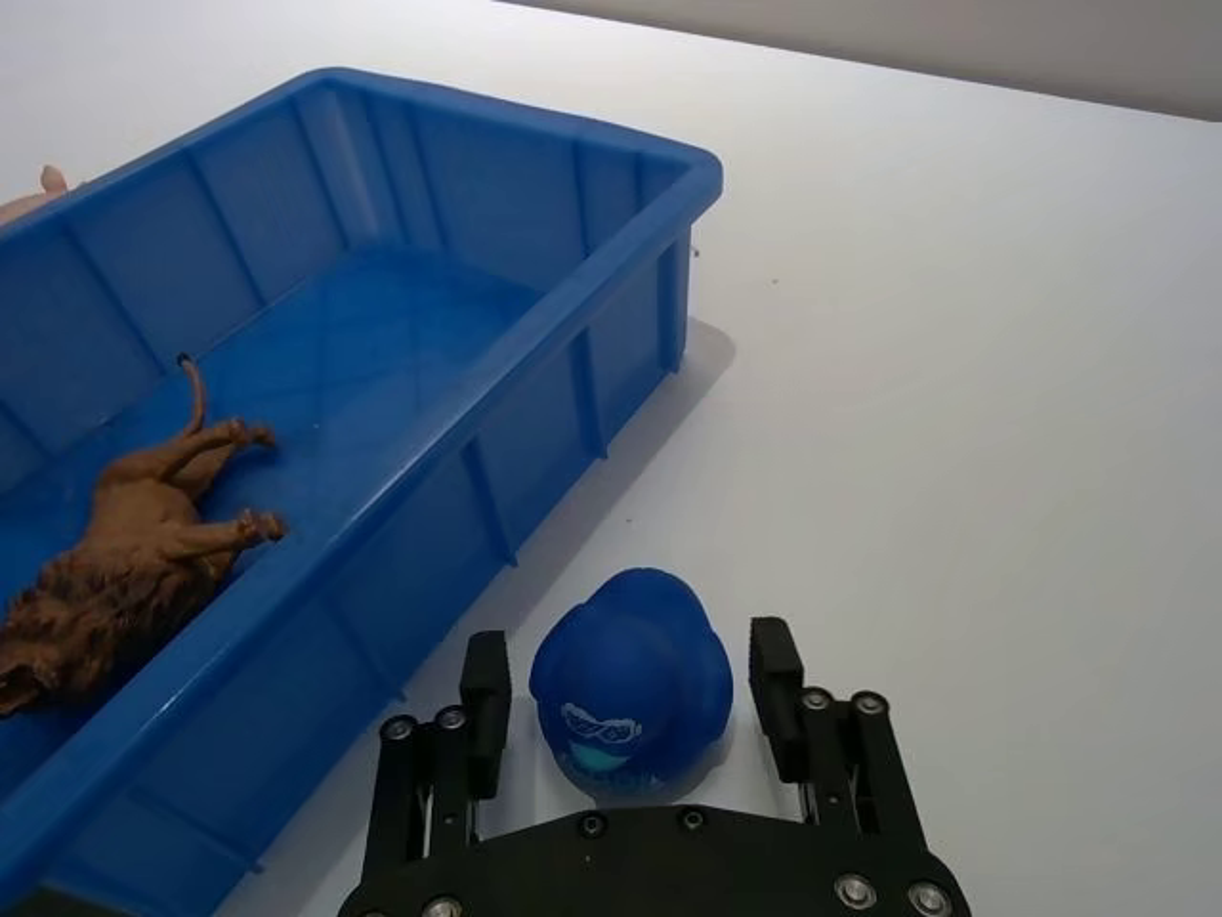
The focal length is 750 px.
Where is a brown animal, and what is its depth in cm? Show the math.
Location: (107, 602)
Edges: (52, 706), (245, 426)
Apparent span = √((245 − 52)² + (706 − 426)²) = 340 px
True span ≈ 8.6 cm
Distance = focal length × true span ÷ apparent span = 750 × 8.6 ÷ 340 = 19.0 cm
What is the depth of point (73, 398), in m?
0.248
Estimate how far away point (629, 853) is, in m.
0.106
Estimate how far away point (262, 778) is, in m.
0.155
